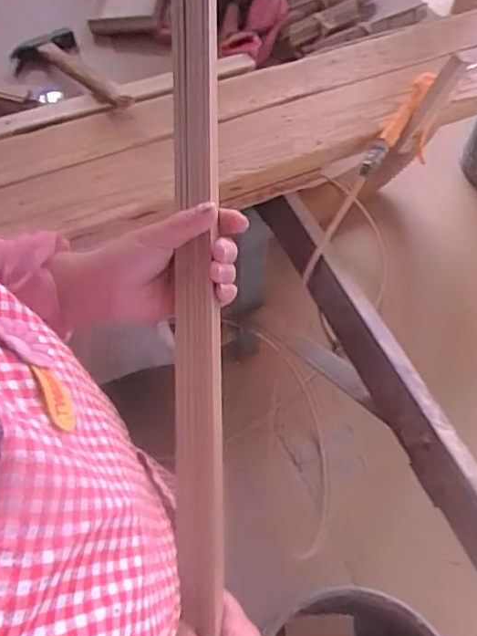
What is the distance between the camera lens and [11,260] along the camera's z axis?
1.377 feet

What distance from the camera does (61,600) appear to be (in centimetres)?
24.4

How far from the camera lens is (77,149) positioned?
0.768 metres

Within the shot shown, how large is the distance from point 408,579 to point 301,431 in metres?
0.399

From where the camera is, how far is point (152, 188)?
0.729 m

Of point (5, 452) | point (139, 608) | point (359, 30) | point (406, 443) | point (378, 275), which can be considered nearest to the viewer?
point (5, 452)

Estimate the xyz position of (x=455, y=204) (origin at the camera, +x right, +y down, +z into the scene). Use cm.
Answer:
(75.5, -39.4, 192.3)

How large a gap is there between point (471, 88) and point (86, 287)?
701mm

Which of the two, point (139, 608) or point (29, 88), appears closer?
point (139, 608)

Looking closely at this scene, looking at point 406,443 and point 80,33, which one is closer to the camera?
point 406,443

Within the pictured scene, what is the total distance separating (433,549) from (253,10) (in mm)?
1149

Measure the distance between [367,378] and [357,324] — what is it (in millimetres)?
72

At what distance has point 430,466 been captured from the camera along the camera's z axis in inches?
26.58

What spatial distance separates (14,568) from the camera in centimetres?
22.1

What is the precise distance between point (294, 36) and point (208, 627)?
82.0 centimetres

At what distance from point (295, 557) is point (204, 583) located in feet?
2.273

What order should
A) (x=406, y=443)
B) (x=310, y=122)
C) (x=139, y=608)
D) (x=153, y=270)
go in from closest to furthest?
1. (x=139, y=608)
2. (x=153, y=270)
3. (x=406, y=443)
4. (x=310, y=122)

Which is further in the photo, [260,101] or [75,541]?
[260,101]

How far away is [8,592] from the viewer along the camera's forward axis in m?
0.216

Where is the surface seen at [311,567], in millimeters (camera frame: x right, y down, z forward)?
(137, 464, 1077)

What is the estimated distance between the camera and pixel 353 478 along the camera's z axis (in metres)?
1.382

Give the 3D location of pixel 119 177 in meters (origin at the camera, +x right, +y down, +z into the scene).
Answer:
(-0.156, -0.185, 0.741)

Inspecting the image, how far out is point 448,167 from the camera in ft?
6.043
